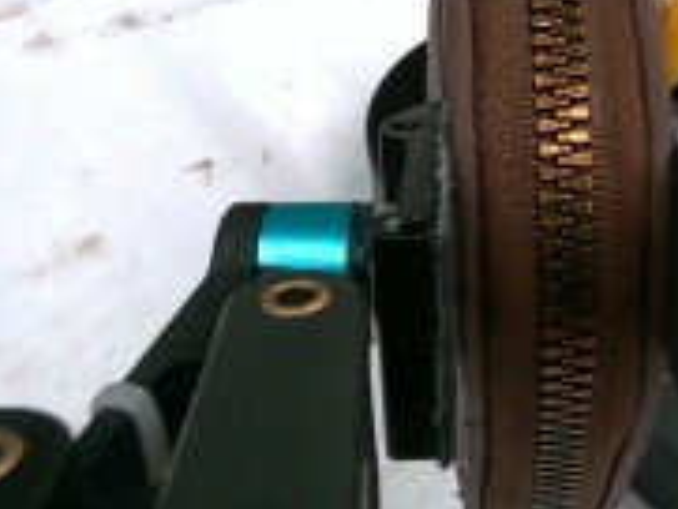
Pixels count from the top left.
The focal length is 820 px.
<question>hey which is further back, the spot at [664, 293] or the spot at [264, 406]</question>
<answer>the spot at [664, 293]</answer>
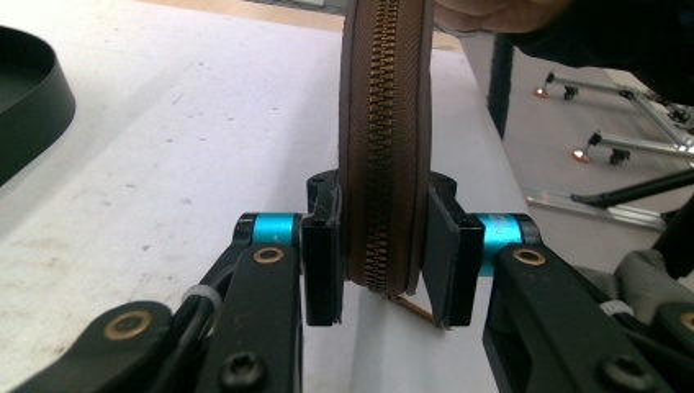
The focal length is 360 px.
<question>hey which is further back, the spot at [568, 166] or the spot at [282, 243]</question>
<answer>the spot at [568, 166]</answer>
